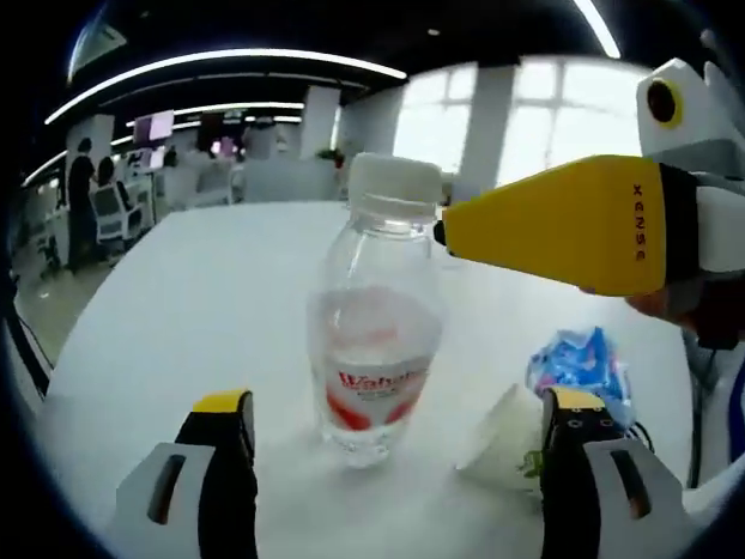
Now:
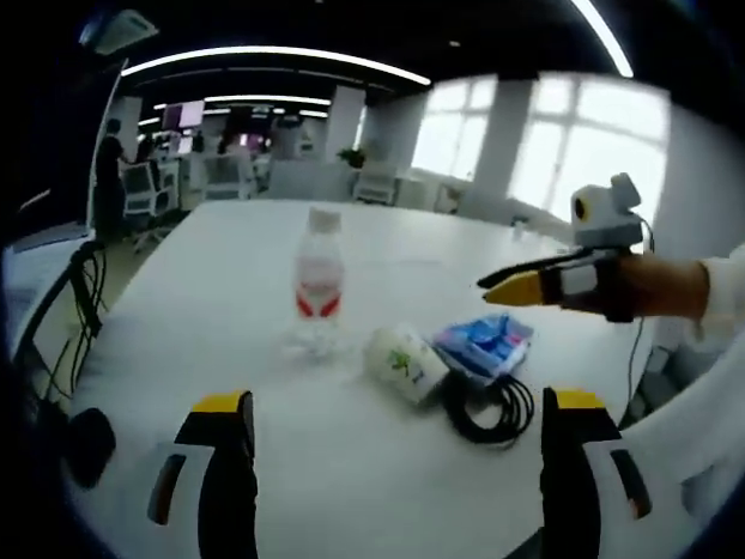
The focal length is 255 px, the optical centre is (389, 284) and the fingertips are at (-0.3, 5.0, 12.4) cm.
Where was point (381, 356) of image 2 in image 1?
[506, 463]
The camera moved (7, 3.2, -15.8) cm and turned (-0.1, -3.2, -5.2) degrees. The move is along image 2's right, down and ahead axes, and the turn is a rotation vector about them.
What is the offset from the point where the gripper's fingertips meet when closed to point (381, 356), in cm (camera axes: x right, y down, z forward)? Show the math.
In image 1: (506, 463)
Lens distortion: too large to triangulate
Depth ≈ 26.1 cm
Right of the camera = (x − centre x) × depth / focal length = (381 − 389) × 26.1 / 255 = -0.8 cm
Down from the camera = (y − centre y) × depth / focal length = (356 − 284) × 26.1 / 255 = 7.4 cm
Offset = (right, down, depth) − fingertips = (-0.8, 7.4, 26.1) − (-0.3, 5.0, 12.4) = (-0.5, 2.4, 13.7) cm
Would closing now pinch that exact spot? no
